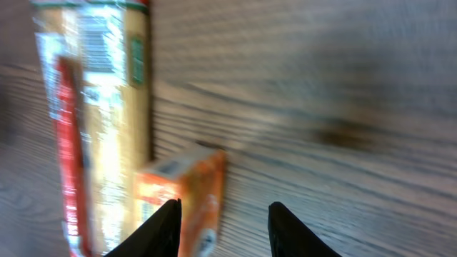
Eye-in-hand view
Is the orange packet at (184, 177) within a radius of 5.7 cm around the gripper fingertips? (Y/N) Y
